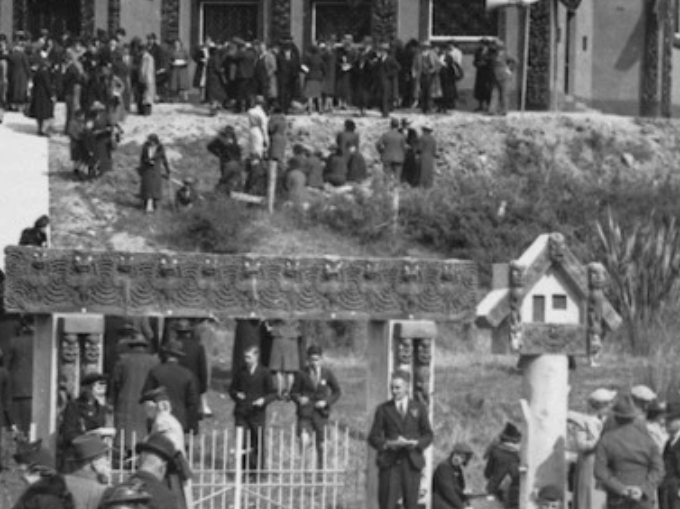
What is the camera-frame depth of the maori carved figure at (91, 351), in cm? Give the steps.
Edge pixels: (92, 333), (91, 372)
True size parallel to the image plane ≈ 33.0 cm
Apparent size = sqrt((92 - 91)^2 + (372 - 333)^2) = 39 px
Focal length ≈ 2600 px
Depth = focal length * true size / apparent size = 2600 * 33.0 / 39 = 2200.0 cm
